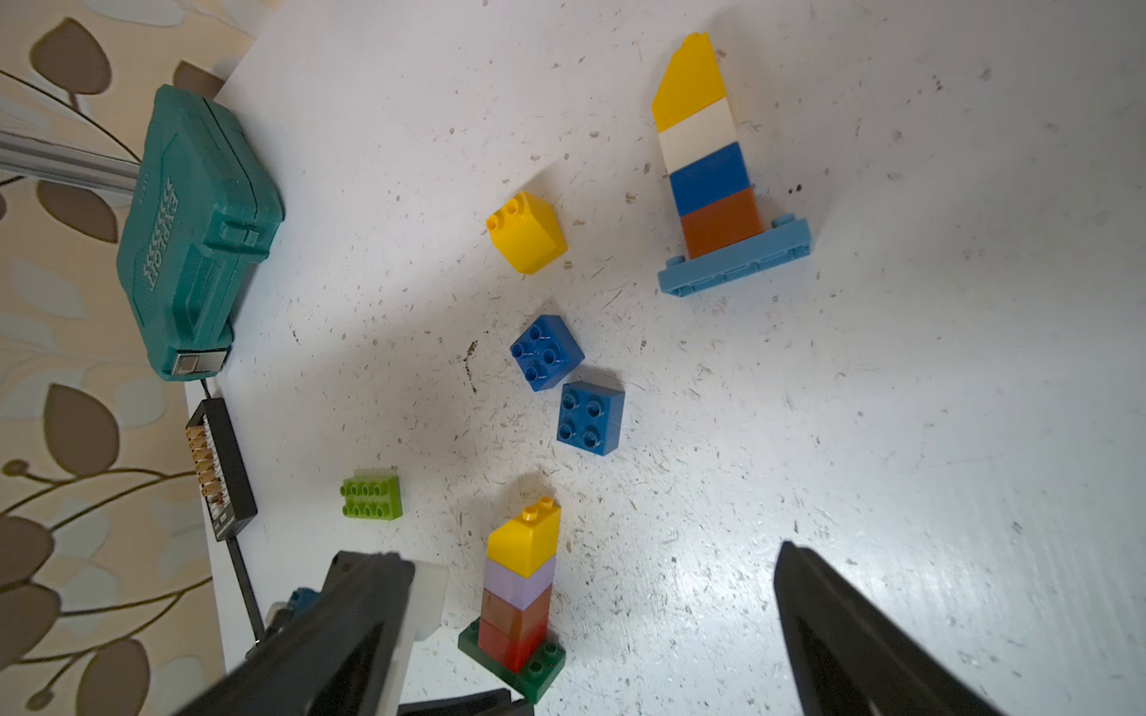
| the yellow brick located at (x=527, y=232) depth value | 23.5 centimetres |
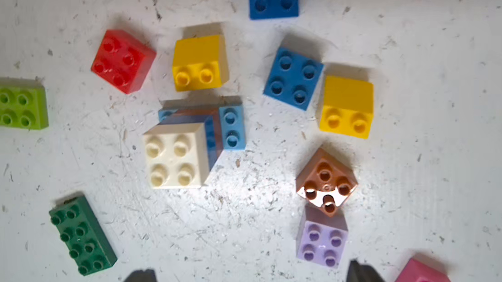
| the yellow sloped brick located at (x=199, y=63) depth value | 20.0 centimetres |
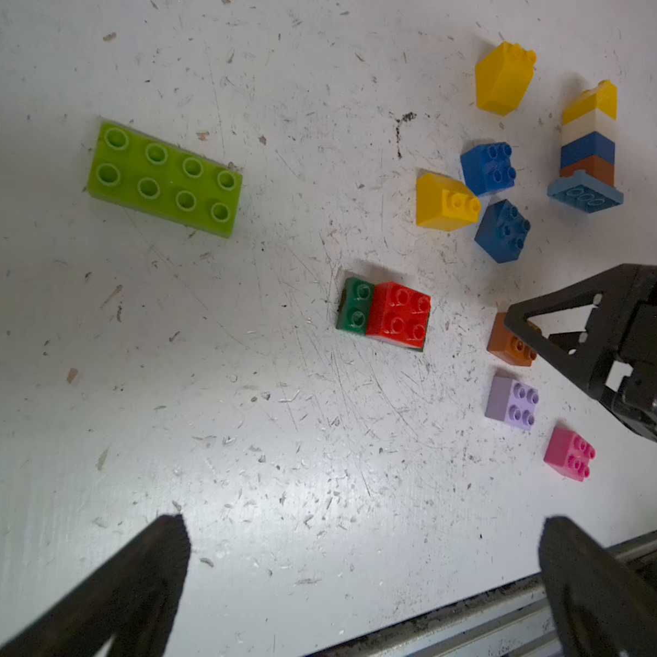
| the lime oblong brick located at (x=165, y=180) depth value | 17.5 centimetres |
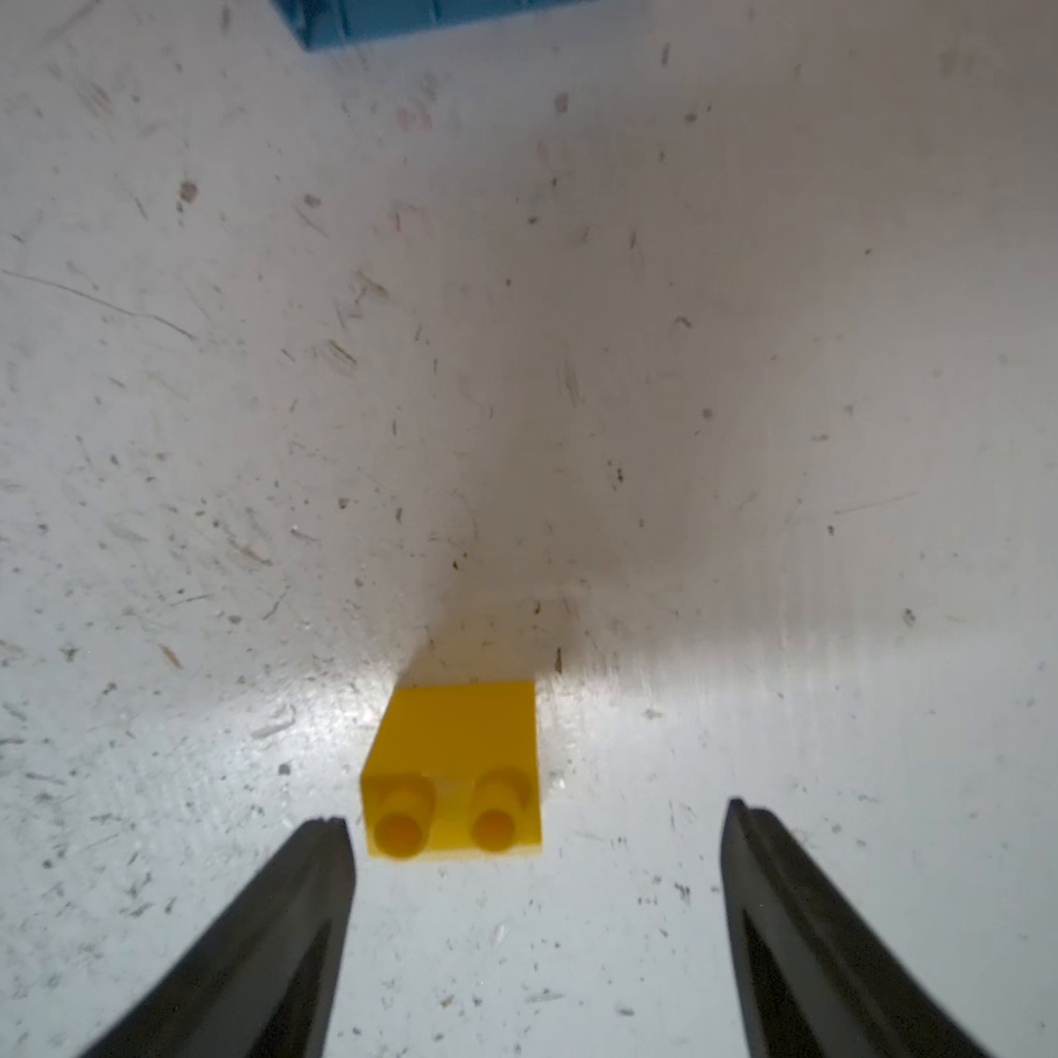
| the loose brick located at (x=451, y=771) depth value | 10.8 centimetres |
